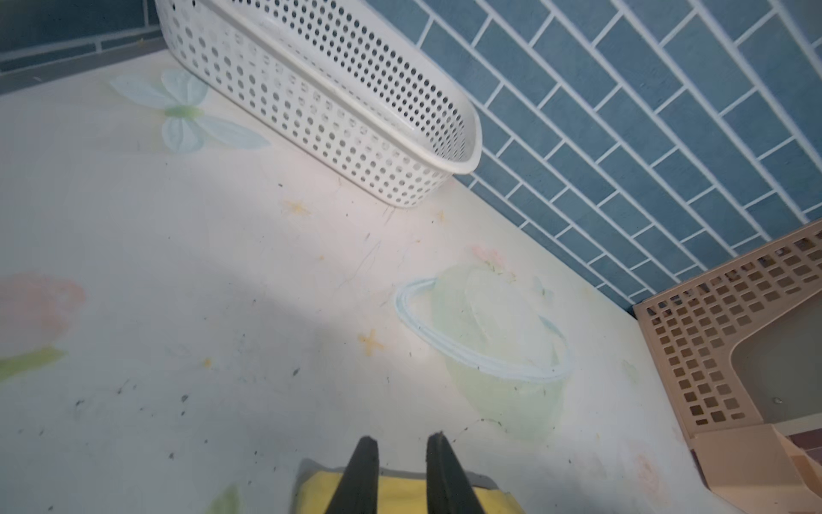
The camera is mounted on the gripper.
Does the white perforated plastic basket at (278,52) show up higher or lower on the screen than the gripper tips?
In the image, the white perforated plastic basket at (278,52) appears higher than the gripper tips.
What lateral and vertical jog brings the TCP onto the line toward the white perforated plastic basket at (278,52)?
4.0in to the left and 5.2in up in the gripper's own frame.
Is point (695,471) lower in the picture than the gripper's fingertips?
Yes.
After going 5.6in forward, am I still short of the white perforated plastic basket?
Yes.
